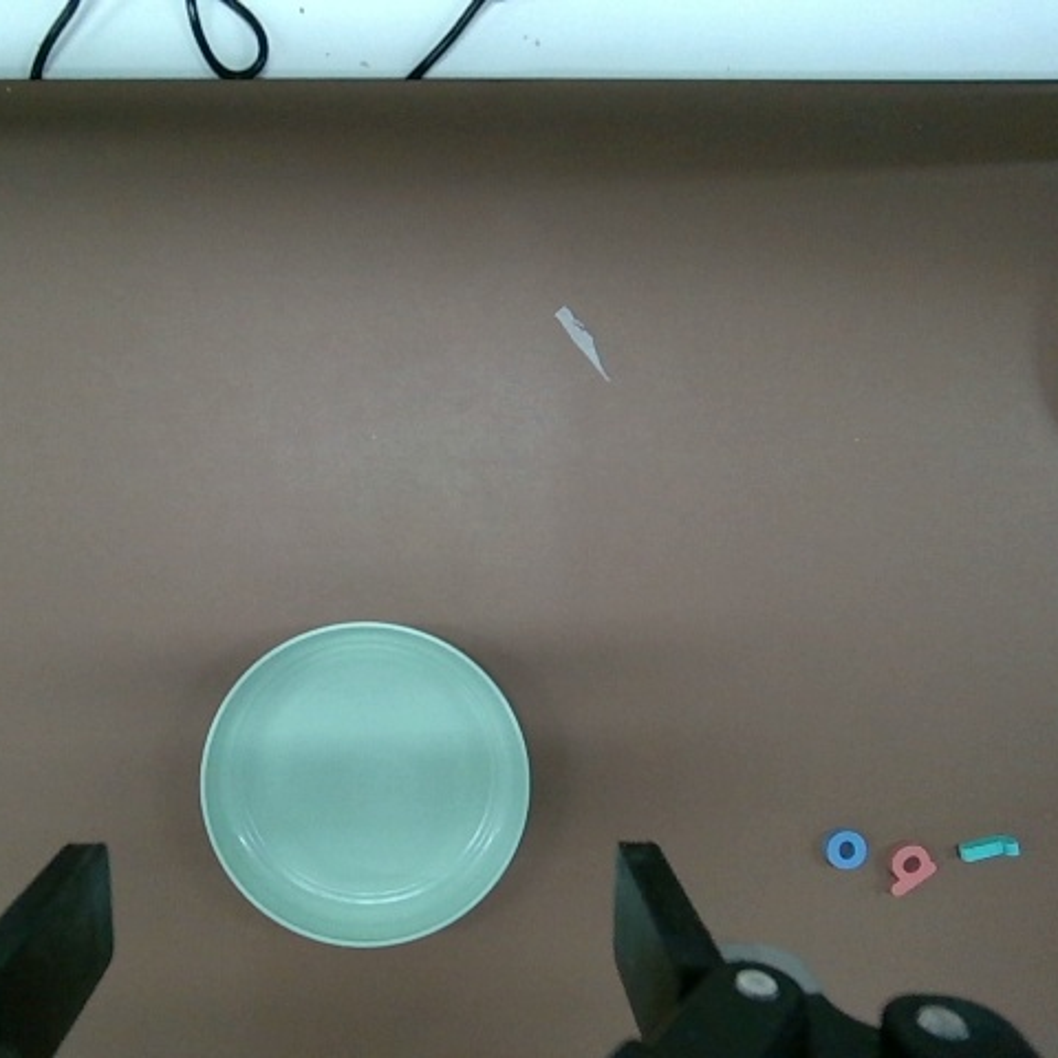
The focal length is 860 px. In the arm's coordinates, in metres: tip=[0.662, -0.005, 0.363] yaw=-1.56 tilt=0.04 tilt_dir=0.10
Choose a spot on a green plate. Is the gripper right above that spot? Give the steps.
Green plate: at (364, 761)
Spot straight below the gripper: (406, 609)
Gap right in the image ≈ -0.027 m
Gap up in the image ≈ -0.095 m
Image right, in the arm's axes = (cos(yaw), sin(yaw)) = (cos(-1.56), sin(-1.56)) = (0.011, -1.000)
Image up, in the arm's axes = (-sin(yaw), cos(yaw)) = (1.000, 0.011)
Move = gap right · image right + gap up · image up = -0.027 · (0.011, -1.000) + (-0.095) · (1.000, 0.011) = (-0.095, 0.026) m
New position = tip + move = (0.662, -0.005) + (-0.095, 0.026) = (0.567, 0.021) m
Length of the move = √((-0.095)² + 0.026²) = 0.098 m
Lined up (within 0.02 m)? 0.098 ≥ 0.02, so no
